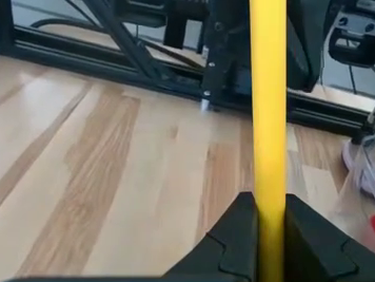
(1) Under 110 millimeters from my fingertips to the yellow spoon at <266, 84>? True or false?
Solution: true
